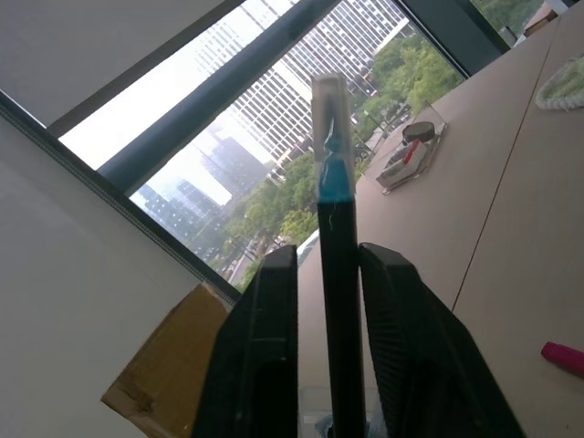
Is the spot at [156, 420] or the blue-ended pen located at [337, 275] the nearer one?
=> blue-ended pen located at [337, 275]
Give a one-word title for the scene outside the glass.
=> City
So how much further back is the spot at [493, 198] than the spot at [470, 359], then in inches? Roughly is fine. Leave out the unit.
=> 10
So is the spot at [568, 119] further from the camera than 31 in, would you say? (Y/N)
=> N.
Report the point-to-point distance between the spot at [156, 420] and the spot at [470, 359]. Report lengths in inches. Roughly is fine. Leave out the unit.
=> 14
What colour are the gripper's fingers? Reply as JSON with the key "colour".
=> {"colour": "black"}
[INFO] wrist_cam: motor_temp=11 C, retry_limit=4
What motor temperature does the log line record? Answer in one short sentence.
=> The motor temperature is 11 C.
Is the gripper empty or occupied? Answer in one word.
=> Occupied
